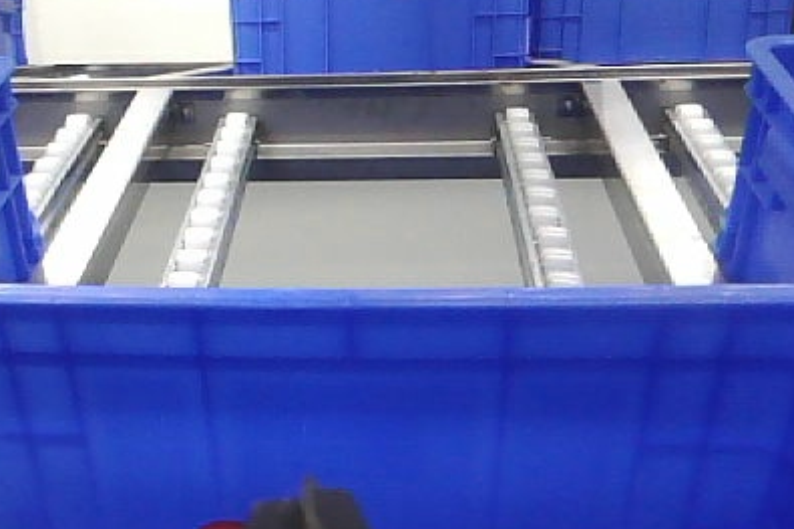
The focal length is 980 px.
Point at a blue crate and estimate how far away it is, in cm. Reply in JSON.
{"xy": [425, 11], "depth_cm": 126.9}
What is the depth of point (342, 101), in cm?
101.2
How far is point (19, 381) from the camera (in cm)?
46.0
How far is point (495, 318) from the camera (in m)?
0.419
